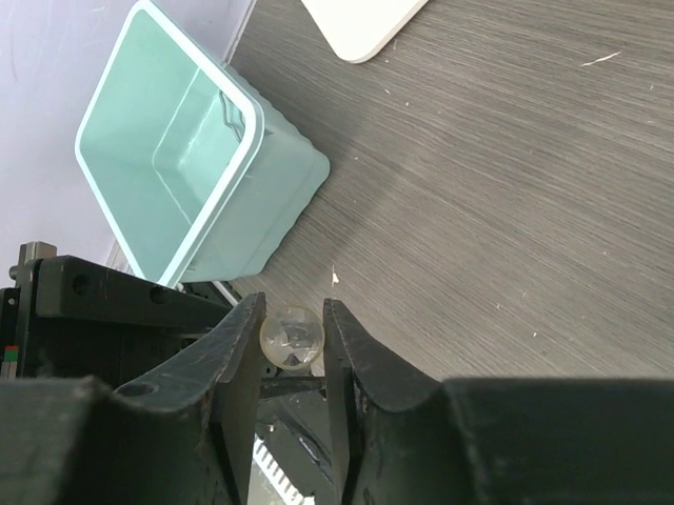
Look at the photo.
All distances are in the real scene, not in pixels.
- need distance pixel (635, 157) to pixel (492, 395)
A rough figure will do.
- 373 millimetres
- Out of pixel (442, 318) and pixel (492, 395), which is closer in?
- Pixel (492, 395)
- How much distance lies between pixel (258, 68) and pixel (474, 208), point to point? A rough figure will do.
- 343 millimetres
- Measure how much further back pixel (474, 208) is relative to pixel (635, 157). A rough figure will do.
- 64 millimetres
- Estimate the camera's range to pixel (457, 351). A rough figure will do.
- 400 millimetres
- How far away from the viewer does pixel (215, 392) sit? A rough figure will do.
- 68 millimetres
